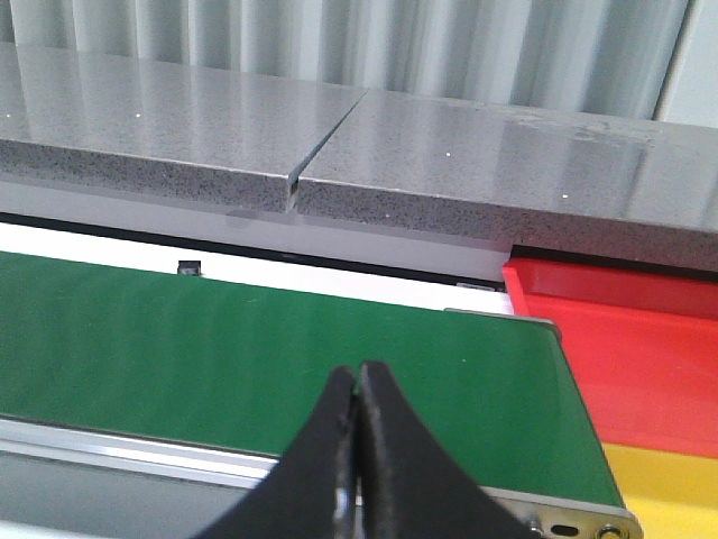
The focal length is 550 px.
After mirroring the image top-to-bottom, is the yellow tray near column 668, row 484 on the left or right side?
Right

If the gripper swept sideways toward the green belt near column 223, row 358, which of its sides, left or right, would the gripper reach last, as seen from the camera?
Left

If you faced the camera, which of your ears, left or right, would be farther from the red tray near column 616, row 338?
Right

